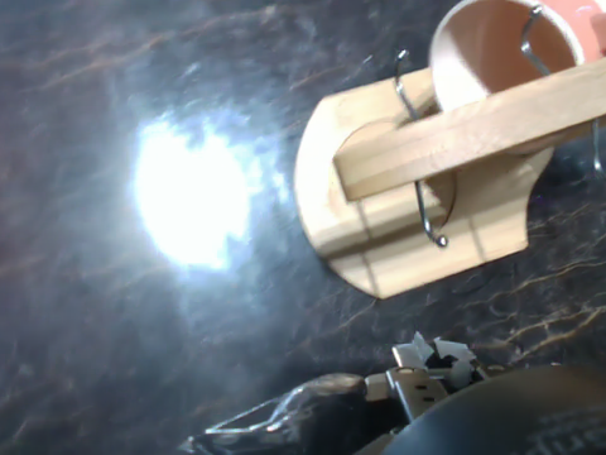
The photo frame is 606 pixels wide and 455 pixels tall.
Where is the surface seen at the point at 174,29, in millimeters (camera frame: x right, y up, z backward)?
(-92, 142, -419)

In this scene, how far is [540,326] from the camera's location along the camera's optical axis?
430 millimetres

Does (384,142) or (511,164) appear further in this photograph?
(511,164)

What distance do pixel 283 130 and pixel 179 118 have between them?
0.243ft

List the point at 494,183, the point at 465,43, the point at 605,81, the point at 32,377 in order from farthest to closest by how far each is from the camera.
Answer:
the point at 494,183, the point at 32,377, the point at 465,43, the point at 605,81

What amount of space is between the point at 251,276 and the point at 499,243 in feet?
0.613

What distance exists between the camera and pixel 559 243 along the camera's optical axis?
435mm

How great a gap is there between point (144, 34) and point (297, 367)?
0.261 meters

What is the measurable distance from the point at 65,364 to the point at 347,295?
7.84 inches

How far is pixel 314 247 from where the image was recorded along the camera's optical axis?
1.355ft

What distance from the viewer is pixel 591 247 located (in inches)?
17.22

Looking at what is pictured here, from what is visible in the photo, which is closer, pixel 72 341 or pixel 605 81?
pixel 605 81

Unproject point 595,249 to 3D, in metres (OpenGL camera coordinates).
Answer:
(0.228, -0.017, -0.437)

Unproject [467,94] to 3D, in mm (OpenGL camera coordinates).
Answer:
(93, 76, -321)

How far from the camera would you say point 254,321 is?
41.0 centimetres

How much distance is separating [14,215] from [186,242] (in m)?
0.115

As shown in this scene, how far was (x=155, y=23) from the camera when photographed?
0.418m

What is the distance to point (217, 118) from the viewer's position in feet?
1.369

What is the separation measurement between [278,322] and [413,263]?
0.108 meters

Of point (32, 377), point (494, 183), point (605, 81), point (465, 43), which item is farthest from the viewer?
point (494, 183)

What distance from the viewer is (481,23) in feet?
0.992

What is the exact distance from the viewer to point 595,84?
0.206 m
